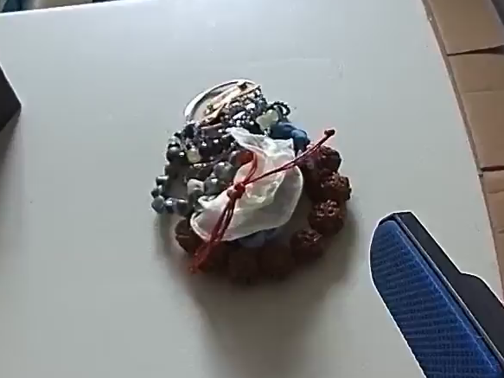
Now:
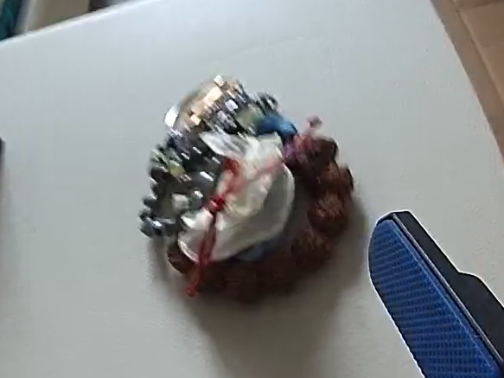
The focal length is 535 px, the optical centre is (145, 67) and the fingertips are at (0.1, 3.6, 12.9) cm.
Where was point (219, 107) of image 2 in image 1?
[238, 107]
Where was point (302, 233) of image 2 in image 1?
[300, 230]
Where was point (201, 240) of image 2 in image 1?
[216, 220]
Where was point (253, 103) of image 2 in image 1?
[270, 108]
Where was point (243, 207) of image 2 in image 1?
[258, 196]
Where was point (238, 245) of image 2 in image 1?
[247, 230]
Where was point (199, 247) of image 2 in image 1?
[213, 227]
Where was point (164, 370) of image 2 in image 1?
[160, 337]
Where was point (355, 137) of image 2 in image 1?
[358, 154]
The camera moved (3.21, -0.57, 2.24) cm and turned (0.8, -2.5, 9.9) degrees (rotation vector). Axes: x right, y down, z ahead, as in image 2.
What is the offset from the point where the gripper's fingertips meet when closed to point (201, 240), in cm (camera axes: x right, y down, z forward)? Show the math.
In image 1: (216, 220)
Lens distortion: small
With the camera's turn undone = (216, 220) rotated by (-0.8, 2.5, -9.9) degrees = (266, 213)
Parallax in x = 266 − 201 = 65 px
Pixels from centre = 266 − 145 = 121 px
Depth = (focal length × move right − pixels from centre × move ahead) ÷ parallax = (535 × 3.21 − 121 × 2.24) ÷ 65 = (1717.35 − 271.04) ÷ 65 = 1446.31 ÷ 65 = 22.3 cm
Right of the camera ≈ 2.5 cm
Down from the camera ≈ 7.5 cm
From the fingertips = (right, down, depth) − fingertips = (2.5, 7.5, 22.3) − (0.1, 3.6, 12.9) = (2.4, 3.9, 9.4) cm
Between the fingers? no
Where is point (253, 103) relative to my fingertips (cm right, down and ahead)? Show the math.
In image 1: (270, 108)
Lens distortion: small
With the camera's turn undone = (270, 108) rotated by (-0.8, 2.5, -9.9) degrees = (301, 92)
Parallax in x = 301 − 253 = 48 px
Pixels from centre = 301 − 145 = 156 px
Depth = (focal length × move right − pixels from centre × move ahead) ÷ parallax = (535 × 3.21 − 156 × 2.24) ÷ 48 = (1717.35 − 349.44) ÷ 48 = 1367.91 ÷ 48 = 28.5 cm
Right of the camera = (x − centre x) × depth ÷ focal length = (253 − 145) × 28.5 ÷ 535 = 5.8 cm
Down from the camera = (y − centre y) × depth ÷ focal length = (103 − 67) × 28.5 ÷ 535 = 1.9 cm
From the fingertips = (right, down, depth) − fingertips = (5.8, 1.9, 28.5) − (0.1, 3.6, 12.9) = (5.7, -1.7, 15.6) cm
Between the fingers? no
